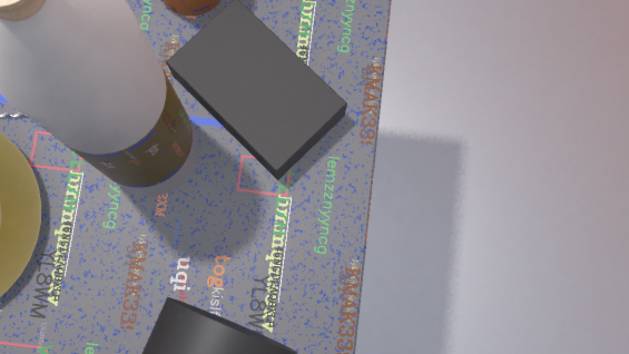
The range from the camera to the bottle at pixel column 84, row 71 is 14 in.
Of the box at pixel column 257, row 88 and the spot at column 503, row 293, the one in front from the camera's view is the box at pixel column 257, row 88.
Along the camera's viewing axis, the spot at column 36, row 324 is 23 in out.
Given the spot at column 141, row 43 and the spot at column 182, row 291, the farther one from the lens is the spot at column 182, row 291.
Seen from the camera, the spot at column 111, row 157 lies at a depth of 18 in.
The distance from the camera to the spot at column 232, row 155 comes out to 24 in.
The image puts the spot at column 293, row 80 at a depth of 23 in.
